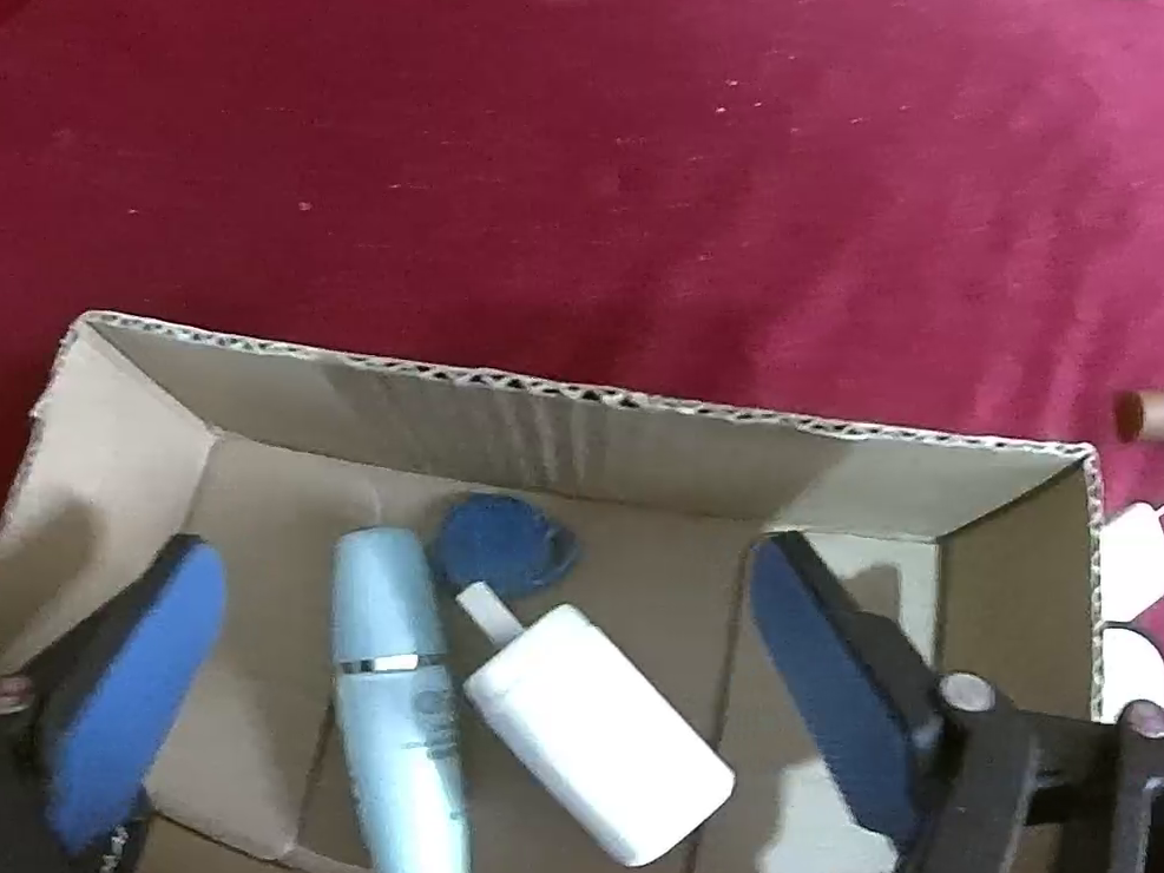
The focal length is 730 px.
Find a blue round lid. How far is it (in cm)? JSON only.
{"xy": [498, 539], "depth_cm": 17.1}
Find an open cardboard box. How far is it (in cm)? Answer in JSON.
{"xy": [574, 402], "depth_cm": 12.2}
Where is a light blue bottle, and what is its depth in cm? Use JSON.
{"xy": [402, 715], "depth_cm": 13.9}
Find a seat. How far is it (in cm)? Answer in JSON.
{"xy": [623, 137], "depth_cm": 22.9}
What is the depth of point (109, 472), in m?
0.153
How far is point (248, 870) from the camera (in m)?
0.142
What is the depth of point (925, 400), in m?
0.176
